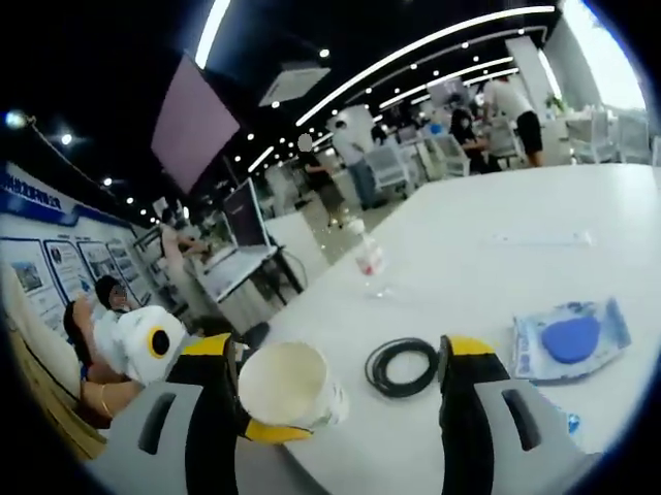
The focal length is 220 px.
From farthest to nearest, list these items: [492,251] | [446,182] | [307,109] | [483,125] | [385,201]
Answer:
1. [307,109]
2. [385,201]
3. [483,125]
4. [446,182]
5. [492,251]

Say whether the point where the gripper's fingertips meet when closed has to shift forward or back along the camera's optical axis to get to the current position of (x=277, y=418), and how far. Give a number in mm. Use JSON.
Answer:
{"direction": "back", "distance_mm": 25}

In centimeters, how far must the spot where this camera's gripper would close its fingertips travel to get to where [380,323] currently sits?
30.1

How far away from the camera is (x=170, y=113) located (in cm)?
52.9

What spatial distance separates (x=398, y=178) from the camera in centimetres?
260.0

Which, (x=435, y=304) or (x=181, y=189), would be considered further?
(x=181, y=189)

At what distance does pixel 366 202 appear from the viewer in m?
3.687

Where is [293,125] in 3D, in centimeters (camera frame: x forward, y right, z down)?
(484.9, -102.7, -295.6)

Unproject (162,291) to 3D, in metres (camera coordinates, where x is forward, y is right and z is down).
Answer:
(3.069, -3.192, 0.889)

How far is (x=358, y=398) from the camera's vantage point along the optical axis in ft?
0.880

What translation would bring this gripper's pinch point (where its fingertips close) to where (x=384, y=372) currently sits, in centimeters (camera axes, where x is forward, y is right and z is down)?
(16.2, 6.5, 14.4)

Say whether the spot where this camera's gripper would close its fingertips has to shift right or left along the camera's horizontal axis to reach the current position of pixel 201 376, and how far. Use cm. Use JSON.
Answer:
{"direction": "left", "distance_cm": 6.7}

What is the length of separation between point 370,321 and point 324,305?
15.7 centimetres

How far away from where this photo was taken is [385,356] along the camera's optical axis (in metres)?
0.314

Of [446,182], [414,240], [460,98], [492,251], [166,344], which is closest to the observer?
[166,344]

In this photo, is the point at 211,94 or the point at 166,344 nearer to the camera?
the point at 166,344

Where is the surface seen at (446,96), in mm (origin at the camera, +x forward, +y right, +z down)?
(2279, 1573, -2077)

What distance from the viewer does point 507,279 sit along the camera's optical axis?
0.314m

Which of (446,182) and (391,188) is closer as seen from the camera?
(446,182)

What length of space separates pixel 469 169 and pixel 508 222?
206.1 cm

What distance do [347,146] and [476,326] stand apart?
359.8 cm

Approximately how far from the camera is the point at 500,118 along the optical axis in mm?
1551

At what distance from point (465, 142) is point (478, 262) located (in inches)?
88.81

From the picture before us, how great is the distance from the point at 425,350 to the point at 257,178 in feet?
16.986

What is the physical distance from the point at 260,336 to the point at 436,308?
425mm

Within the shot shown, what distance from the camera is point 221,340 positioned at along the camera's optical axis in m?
0.098

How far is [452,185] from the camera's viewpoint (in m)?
0.910
